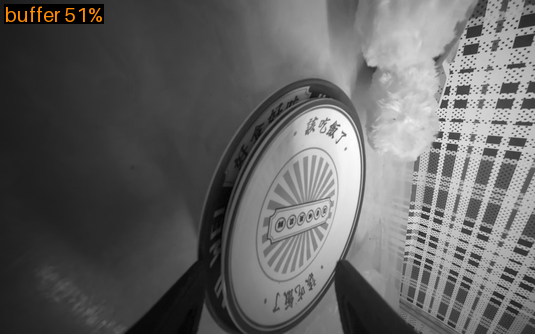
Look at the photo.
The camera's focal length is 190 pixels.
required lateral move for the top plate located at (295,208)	Right.
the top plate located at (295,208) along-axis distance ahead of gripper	6.6 centimeters.
